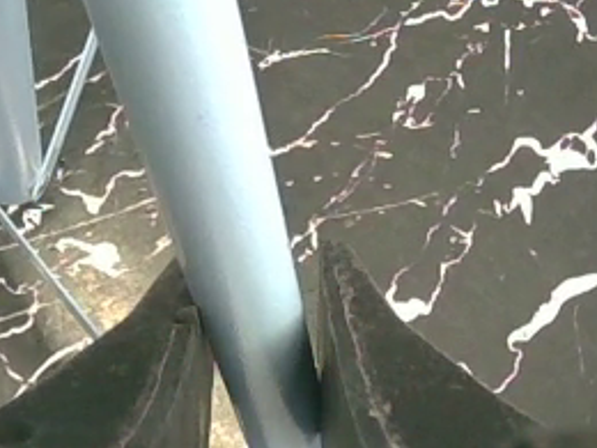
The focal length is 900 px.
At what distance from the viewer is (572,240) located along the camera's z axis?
34.2 centimetres

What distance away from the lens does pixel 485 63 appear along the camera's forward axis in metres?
0.350

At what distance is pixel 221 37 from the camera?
0.082 meters

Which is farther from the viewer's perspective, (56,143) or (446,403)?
(56,143)

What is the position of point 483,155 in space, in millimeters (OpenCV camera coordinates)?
(70, -26, 341)

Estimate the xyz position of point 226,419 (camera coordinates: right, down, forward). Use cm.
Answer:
(-2.4, 6.3, 29.8)

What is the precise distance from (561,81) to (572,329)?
0.320 ft

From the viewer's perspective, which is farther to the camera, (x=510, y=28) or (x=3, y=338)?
(x=510, y=28)

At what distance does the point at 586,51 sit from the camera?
1.189 feet

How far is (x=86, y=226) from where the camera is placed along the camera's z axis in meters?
0.300

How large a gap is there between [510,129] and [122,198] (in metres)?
0.150

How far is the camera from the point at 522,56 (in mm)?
355

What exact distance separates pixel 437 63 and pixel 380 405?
276mm

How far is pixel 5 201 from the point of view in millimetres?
285

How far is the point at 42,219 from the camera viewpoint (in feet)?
0.974

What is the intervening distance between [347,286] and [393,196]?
20.9 centimetres

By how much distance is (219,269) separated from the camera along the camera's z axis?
0.106 meters

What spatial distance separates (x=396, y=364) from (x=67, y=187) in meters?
0.225

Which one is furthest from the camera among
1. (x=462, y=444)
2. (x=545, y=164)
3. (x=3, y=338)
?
(x=545, y=164)

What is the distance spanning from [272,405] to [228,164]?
0.046m

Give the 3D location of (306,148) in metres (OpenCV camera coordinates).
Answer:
(0.003, -0.028, 0.325)

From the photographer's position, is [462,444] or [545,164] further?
[545,164]

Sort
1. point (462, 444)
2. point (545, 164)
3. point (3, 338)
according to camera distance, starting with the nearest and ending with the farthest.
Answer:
point (462, 444) → point (3, 338) → point (545, 164)
